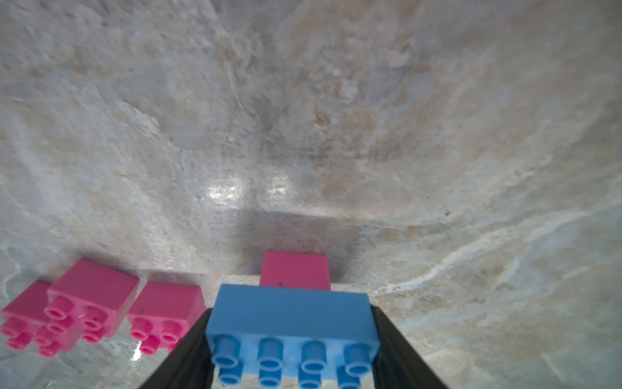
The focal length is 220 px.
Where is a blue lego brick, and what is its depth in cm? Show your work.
Location: (270, 323)
Endpoints: (205, 333), (379, 344)
Apparent size = sqrt((379 - 205)^2 + (344 - 333)^2) = 174 px
Real size ≈ 6.2 cm
Distance from the camera = focal length * real size / apparent size = 220 * 6.2 / 174 = 7.8 cm
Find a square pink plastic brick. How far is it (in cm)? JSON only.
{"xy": [167, 308], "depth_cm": 11.8}
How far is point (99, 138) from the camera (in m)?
0.09
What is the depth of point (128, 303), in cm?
12.6
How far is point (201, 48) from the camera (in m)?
0.07
